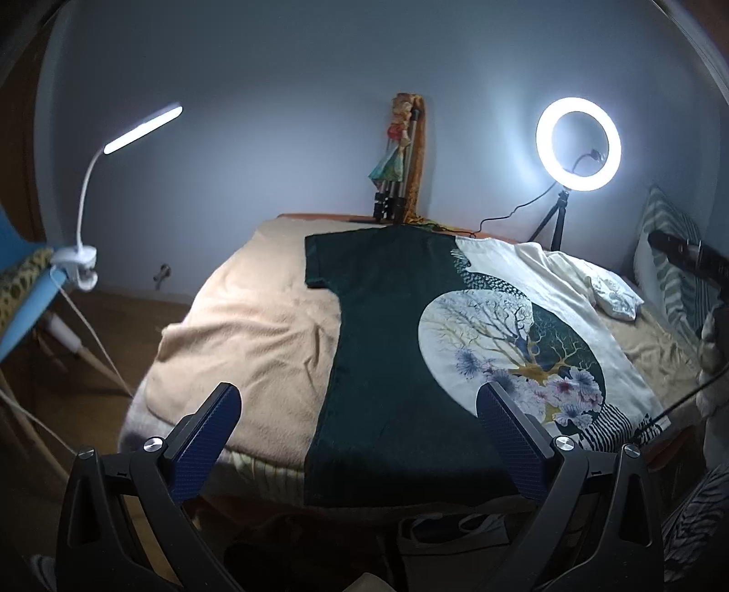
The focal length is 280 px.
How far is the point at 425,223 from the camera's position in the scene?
687 mm

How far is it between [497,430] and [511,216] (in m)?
0.77

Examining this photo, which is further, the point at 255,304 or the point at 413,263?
the point at 413,263

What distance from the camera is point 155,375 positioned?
0.23 m

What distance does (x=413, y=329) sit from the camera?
328 millimetres

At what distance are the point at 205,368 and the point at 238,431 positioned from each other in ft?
0.28

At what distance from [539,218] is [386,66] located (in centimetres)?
59.8

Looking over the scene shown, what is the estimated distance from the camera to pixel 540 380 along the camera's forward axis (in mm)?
266

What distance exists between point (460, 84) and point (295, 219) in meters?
0.54

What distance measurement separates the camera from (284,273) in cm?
41.8

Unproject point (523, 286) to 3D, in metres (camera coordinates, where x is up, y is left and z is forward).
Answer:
(0.030, -0.308, 0.461)

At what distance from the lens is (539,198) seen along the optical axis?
64.7 centimetres

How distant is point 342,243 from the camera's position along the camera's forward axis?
0.51 metres

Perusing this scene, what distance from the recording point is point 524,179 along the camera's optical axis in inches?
24.52

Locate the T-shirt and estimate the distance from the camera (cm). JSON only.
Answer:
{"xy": [401, 364], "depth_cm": 28.0}

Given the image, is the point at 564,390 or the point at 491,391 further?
the point at 564,390

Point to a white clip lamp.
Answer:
(143, 130)

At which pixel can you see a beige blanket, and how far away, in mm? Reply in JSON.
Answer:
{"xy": [255, 328], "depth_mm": 303}

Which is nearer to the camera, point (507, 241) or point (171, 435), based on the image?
point (171, 435)

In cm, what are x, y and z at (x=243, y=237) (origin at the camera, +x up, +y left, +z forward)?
(19.1, 34.3, 76.4)
